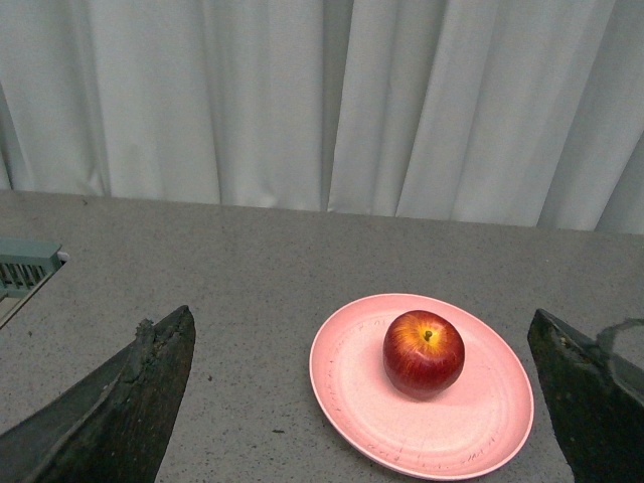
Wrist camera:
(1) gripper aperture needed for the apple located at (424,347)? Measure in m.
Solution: 0.080
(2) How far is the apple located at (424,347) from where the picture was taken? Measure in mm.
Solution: 378
